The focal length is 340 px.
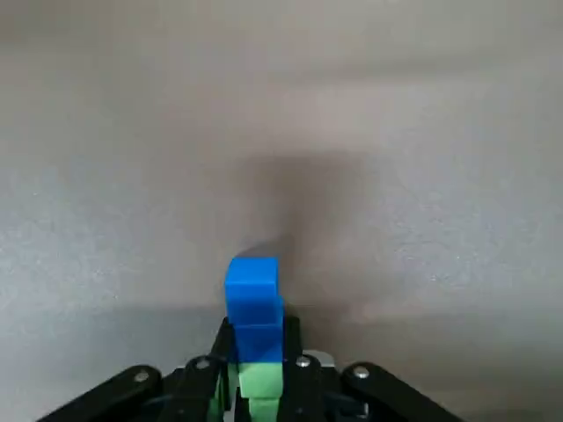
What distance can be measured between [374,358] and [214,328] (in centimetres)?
7.6

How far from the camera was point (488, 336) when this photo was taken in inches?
6.07

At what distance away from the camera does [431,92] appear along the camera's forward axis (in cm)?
12.0

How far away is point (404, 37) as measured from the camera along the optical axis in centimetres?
11.5

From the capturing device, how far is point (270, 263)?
0.428ft

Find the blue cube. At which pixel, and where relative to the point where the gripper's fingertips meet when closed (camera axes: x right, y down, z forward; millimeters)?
(254,283), offset (-1, -30, -37)

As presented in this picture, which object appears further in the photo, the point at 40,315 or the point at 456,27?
the point at 40,315

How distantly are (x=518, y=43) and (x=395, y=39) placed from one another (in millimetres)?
42

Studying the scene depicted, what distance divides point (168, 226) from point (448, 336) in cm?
13.4

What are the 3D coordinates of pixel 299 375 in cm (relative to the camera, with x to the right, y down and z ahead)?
(0.5, 4.9, 10.1)

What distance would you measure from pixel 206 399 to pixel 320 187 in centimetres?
8.1

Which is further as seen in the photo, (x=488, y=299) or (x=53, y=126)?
(x=488, y=299)

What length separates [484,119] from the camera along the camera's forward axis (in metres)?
0.123

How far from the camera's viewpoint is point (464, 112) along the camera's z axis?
0.122 m

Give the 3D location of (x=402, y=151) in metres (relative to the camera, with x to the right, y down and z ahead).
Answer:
(0.045, -0.023, 0.127)

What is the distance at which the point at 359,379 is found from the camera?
9.9 cm

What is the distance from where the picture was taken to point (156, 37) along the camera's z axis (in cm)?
11.6

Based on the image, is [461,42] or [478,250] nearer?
[461,42]
